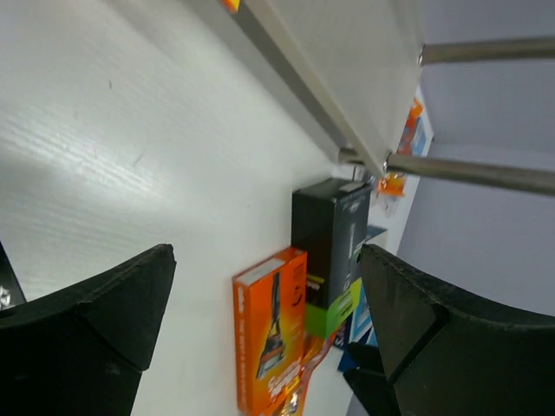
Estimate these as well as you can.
[request] If the gripper were to line up with the silver post at 540,48, would it shift left or right?
[reply] Right
[request] Can you tell how far the silver post at 540,48 is from the camera?
[reply] About 36.9 centimetres
[request] fingers to the orange cardboard Gillette razor box at 269,290 how far
[reply] About 20.6 centimetres
